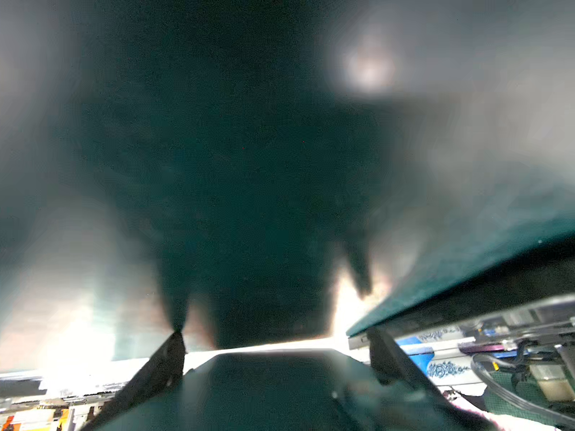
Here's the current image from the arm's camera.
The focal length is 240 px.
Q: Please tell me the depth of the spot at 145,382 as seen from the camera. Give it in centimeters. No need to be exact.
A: About 7 cm.
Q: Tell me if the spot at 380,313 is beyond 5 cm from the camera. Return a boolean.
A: True
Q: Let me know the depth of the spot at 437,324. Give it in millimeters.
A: About 89 mm.
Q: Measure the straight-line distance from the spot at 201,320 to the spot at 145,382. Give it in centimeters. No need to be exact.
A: About 2 cm.
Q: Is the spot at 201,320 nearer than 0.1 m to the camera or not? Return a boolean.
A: True
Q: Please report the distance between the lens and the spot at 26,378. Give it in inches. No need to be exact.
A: About 6 in.
